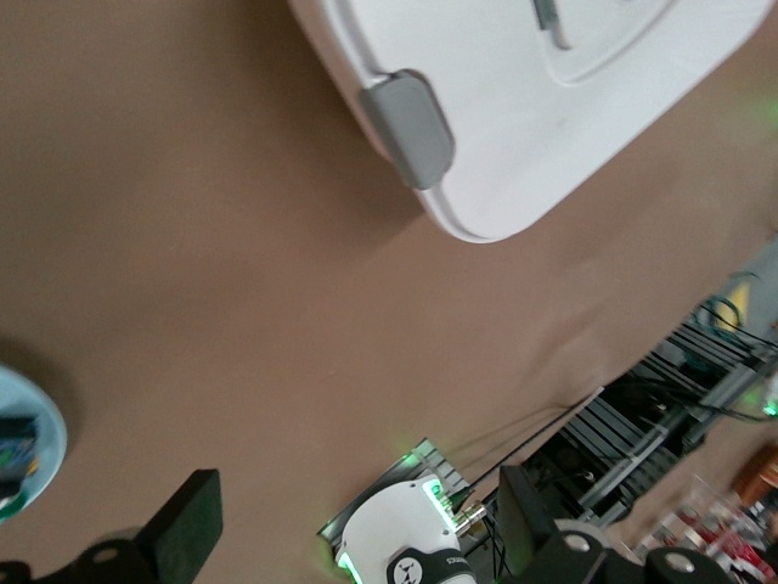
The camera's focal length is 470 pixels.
The light blue plate @ (51, 439) lies to the gripper's left.
The forward distance from the fingertips along the tool axis to the light blue plate @ (51, 439) is 21.1 cm.
